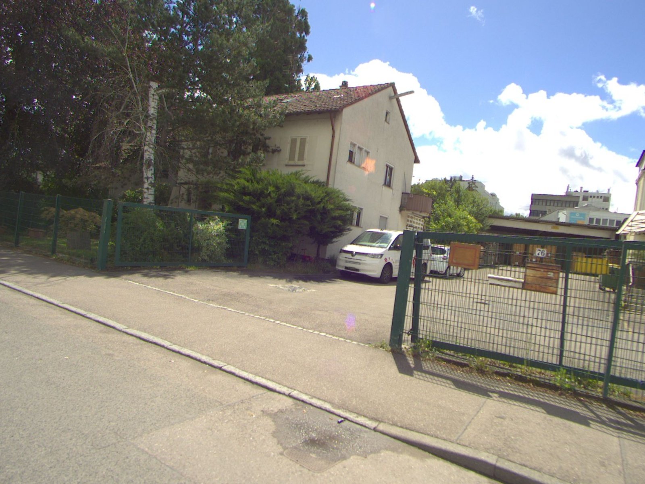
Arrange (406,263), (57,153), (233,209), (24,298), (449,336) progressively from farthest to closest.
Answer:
(57,153), (233,209), (24,298), (449,336), (406,263)

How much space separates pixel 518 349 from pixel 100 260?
966cm

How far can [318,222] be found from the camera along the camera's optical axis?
14235 millimetres

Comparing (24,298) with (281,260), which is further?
(281,260)

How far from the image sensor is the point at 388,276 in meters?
13.9

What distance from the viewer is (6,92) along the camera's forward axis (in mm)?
14259

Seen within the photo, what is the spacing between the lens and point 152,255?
11.4 metres

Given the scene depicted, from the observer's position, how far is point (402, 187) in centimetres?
2341

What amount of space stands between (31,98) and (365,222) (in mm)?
14013

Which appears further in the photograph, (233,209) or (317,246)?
(317,246)

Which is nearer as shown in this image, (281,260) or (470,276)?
(470,276)

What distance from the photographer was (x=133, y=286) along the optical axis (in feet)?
29.0

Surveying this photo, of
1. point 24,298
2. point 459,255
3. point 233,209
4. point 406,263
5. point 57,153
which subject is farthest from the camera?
point 57,153

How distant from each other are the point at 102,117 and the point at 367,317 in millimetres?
13819

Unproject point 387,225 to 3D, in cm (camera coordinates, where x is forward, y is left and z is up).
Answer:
(2253, -372, 89)

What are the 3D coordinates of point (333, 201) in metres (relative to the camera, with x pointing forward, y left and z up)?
(14.48, -0.41, 1.40)

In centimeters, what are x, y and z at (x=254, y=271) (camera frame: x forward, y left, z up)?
(1324, 224, -93)

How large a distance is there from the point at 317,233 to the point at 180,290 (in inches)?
295

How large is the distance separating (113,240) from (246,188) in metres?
4.32

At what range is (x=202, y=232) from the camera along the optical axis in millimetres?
12523

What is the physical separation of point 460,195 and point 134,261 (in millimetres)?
34532

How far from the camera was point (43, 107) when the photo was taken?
16741 mm

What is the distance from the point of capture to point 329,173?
17.7 metres
